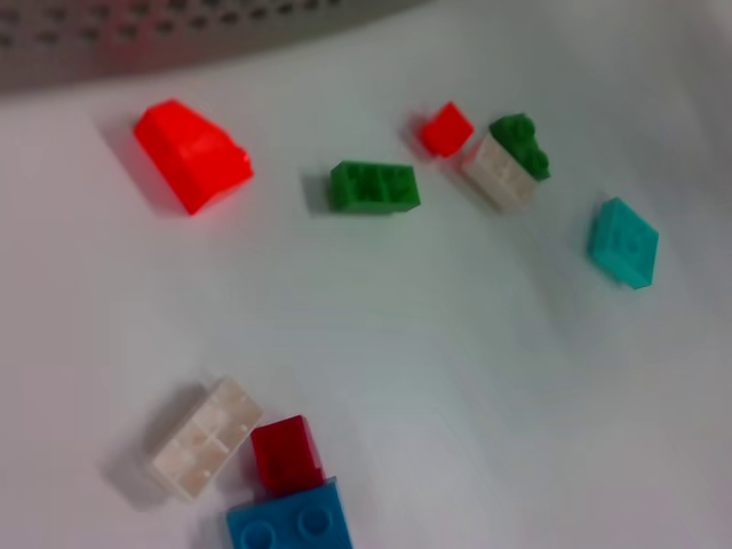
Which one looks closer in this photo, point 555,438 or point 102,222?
point 102,222

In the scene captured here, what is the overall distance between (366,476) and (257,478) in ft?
0.127

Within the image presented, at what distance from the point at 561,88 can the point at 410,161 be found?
0.116 metres

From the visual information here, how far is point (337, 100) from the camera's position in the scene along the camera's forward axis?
10.43 inches

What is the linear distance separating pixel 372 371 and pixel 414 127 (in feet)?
0.344

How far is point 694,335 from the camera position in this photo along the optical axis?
0.354 metres

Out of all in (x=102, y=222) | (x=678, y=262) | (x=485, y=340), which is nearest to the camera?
(x=102, y=222)

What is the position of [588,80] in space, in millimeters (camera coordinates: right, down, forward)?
(118, -103, 362)

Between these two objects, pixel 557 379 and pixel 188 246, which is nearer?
pixel 188 246

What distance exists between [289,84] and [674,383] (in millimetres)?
227

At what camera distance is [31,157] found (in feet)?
0.643

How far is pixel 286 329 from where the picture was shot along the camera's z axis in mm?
225

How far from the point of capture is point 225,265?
0.220 metres

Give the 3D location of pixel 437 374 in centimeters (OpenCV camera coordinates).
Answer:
(2.9, 3.5, 25.5)

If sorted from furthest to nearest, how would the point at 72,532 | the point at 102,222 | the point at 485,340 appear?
the point at 485,340 > the point at 102,222 > the point at 72,532

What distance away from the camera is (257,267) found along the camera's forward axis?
226 millimetres

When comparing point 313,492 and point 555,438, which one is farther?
point 555,438

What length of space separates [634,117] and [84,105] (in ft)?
0.941

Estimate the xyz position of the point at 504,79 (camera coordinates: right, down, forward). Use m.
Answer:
(0.068, -0.093, 0.324)

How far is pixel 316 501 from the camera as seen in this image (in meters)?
0.196

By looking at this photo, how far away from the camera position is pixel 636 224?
13.02 inches

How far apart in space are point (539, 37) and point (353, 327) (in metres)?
0.197

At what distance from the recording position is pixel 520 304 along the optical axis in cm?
28.9
